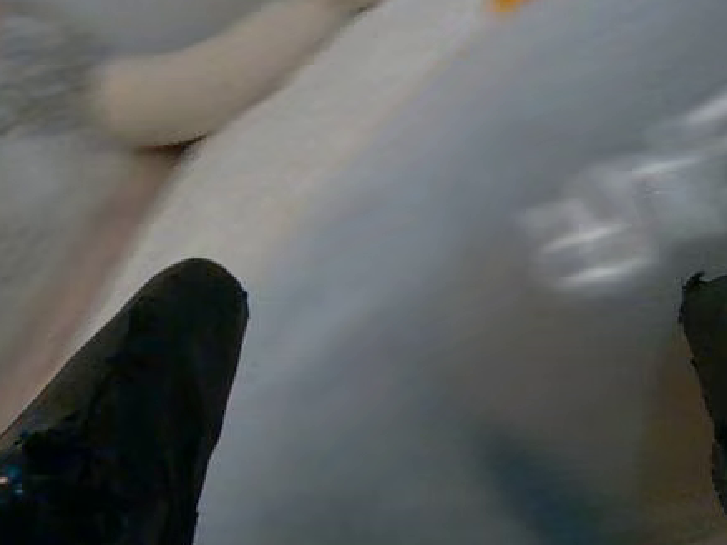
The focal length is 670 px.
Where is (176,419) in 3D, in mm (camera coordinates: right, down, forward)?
(-21, 17, 79)

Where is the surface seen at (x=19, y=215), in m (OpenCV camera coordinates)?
(-0.503, -0.086, 1.026)

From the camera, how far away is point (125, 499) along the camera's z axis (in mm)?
69

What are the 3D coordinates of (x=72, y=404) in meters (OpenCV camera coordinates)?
(-0.028, 0.013, 0.069)

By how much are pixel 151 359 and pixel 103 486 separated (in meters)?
0.016

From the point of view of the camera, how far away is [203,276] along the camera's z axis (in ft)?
0.335

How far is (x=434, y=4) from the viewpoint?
832 mm

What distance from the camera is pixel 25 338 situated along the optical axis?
0.982 metres

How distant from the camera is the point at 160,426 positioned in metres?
0.076

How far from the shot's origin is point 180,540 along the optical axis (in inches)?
2.93

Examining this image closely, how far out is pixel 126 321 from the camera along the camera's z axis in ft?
0.273

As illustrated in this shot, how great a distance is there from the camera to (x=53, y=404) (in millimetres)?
70

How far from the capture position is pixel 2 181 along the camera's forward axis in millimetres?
1034

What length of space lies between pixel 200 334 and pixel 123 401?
0.063ft
